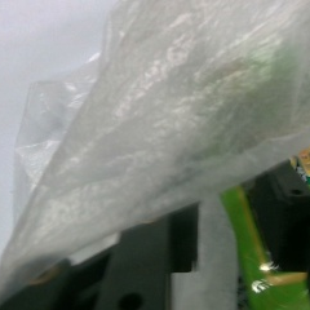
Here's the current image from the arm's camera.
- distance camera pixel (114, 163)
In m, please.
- 0.125 meters
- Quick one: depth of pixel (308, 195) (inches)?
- 2.6 inches
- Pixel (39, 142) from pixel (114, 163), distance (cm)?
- 3.9 centimeters
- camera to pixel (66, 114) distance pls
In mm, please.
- 148 millimeters
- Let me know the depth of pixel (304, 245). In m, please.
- 0.069 meters
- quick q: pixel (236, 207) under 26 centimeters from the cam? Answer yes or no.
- yes
